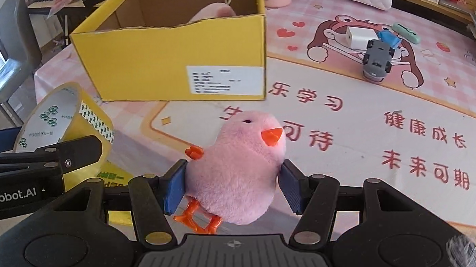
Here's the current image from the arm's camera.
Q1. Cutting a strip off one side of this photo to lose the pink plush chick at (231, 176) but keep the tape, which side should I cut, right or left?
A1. right

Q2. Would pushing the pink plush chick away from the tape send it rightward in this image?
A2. yes

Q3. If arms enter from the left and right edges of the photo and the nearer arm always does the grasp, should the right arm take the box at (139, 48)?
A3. no

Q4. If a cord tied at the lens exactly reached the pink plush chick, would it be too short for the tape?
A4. yes

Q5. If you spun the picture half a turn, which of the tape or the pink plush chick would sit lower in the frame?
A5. the tape

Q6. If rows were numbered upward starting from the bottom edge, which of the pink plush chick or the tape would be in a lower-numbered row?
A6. the pink plush chick

